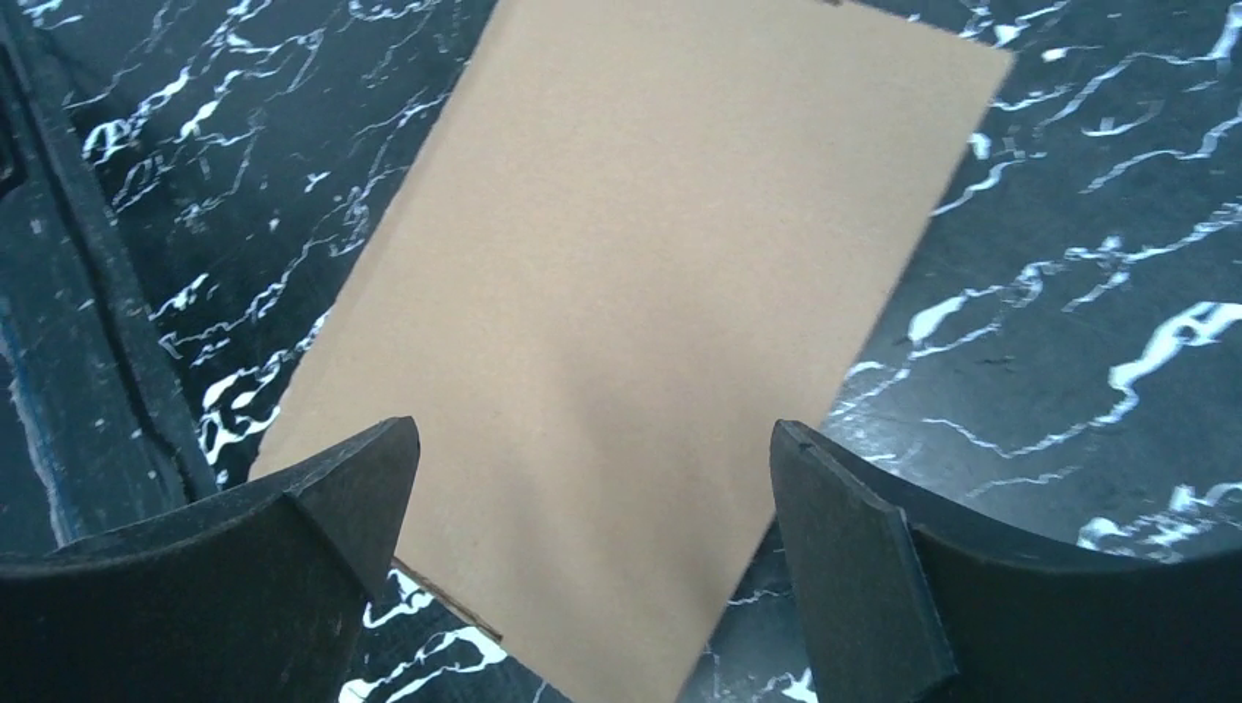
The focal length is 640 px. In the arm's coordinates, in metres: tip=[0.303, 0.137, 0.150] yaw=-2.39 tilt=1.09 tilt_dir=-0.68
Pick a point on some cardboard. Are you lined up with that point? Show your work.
Cardboard: pixel (610, 303)
Spot straight below the gripper: (650, 449)
Offset right in the image ≈ -0.013 m
Offset up in the image ≈ 0.052 m
Image right, in the arm's axes = (cos(yaw), sin(yaw)) = (cos(-2.39), sin(-2.39)) = (-0.731, -0.683)
Image up, in the arm's axes = (-sin(yaw), cos(yaw)) = (0.683, -0.731)
Move = offset right × image right + offset up × image up = -0.013 × (-0.731, -0.683) + 0.052 × (0.683, -0.731) = (0.045, -0.029) m
Goal = tip + move = (0.303, 0.137) + (0.045, -0.029) = (0.348, 0.108) m
Distance to move = √(0.045² + (-0.029)²) = 0.054 m
Lined up (within 0.02 m)? 0.054 ≥ 0.02, so no
